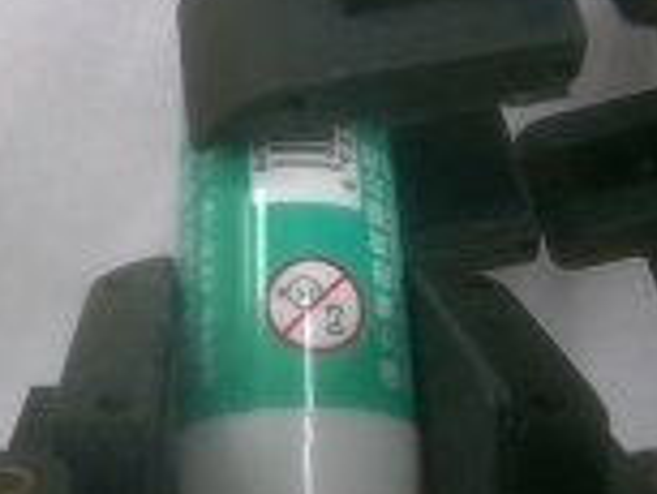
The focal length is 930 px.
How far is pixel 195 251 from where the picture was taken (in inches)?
3.56

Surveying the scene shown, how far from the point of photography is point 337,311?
0.275 feet

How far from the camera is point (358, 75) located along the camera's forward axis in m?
0.08

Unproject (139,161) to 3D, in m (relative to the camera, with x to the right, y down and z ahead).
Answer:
(-0.036, -0.016, 0.172)

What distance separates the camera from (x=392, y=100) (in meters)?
0.08

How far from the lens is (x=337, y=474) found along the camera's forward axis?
78 millimetres

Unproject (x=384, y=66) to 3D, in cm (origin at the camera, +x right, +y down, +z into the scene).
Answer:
(0.4, -1.5, 7.9)

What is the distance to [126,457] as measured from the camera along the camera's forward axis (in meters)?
0.07

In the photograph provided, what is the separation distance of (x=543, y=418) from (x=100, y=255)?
0.11m

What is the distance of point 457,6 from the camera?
0.08 m

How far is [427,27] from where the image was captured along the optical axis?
3.16 inches

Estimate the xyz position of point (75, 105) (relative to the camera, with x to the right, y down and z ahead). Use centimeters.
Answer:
(-4.8, -2.7, 17.1)

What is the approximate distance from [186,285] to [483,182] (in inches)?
1.45

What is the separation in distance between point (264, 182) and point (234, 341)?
16 millimetres

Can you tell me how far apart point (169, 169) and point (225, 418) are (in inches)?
3.93

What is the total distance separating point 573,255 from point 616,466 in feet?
0.23

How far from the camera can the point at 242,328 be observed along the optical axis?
0.08m

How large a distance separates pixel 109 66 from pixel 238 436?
4.48 inches
